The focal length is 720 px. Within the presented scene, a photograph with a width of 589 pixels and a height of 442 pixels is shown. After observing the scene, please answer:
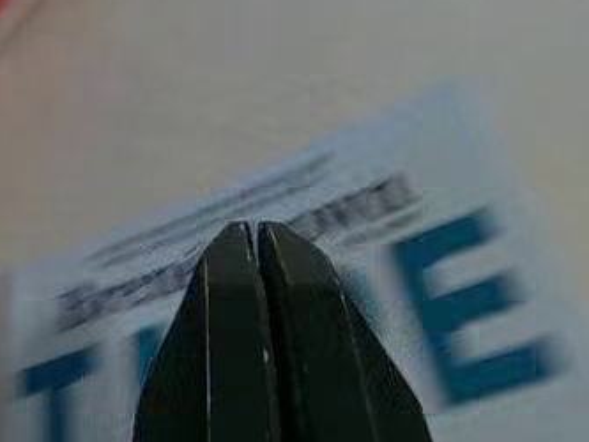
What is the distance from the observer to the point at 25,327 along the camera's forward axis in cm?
18.7

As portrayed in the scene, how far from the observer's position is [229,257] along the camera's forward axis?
93 mm

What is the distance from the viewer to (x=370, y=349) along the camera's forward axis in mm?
82

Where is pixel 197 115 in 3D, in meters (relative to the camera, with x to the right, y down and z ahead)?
(-0.032, -0.034, 0.234)

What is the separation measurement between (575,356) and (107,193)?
127mm

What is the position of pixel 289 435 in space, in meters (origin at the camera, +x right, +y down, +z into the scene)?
(-0.001, 0.021, 0.074)

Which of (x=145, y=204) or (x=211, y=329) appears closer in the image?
(x=211, y=329)

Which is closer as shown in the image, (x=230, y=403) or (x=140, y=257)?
(x=230, y=403)

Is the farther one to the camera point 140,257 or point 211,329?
point 140,257

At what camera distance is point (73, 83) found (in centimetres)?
23.6

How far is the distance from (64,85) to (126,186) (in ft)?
0.173

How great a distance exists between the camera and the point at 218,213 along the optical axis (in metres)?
0.206

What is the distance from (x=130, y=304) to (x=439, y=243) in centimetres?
8.0

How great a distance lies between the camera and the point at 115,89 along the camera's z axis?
23.5 cm

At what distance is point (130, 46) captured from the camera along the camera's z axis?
249mm

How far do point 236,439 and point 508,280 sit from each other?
12.7cm

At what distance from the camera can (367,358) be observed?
81 mm

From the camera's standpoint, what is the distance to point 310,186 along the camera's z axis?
0.703ft

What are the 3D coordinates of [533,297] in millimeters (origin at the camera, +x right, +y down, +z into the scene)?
(55, 17, 179)

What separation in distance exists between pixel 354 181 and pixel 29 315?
0.322 feet

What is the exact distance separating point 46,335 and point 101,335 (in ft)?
0.057
